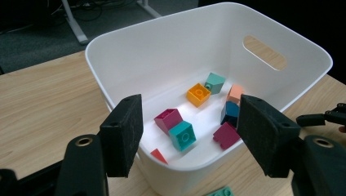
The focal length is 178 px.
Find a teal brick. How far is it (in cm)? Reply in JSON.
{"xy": [182, 135], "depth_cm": 25.7}
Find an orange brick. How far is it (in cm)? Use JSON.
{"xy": [198, 93], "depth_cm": 32.9}
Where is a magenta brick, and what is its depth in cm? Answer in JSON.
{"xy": [169, 120], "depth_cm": 27.0}
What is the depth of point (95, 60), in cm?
19.8
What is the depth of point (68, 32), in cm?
152.4
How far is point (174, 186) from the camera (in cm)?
16.2
